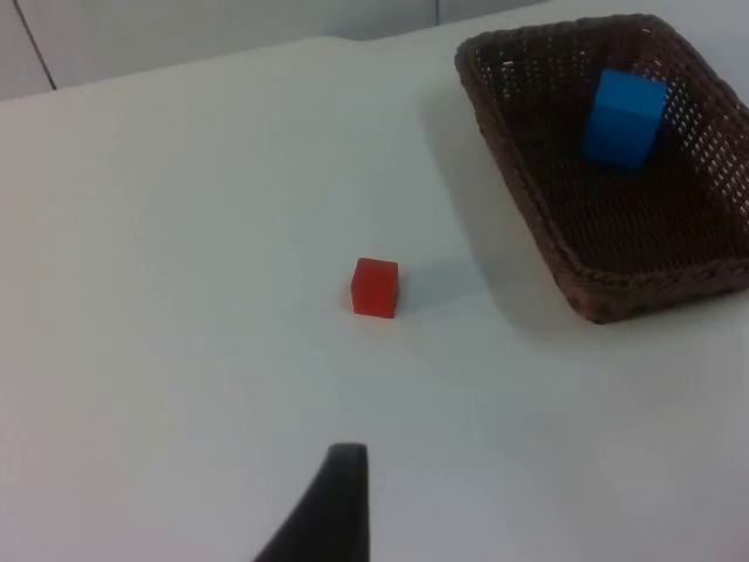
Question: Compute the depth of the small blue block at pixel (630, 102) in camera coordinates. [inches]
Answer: 21.2 inches from the camera.

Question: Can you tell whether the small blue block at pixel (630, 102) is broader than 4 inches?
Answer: nope

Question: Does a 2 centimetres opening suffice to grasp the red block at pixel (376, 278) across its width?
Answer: nope

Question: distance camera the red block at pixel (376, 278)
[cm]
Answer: 47.9 centimetres.

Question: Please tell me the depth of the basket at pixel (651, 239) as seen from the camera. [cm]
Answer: Roughly 52.1 centimetres.

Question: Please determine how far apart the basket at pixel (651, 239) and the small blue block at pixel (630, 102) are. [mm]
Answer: Estimated: 105 millimetres.

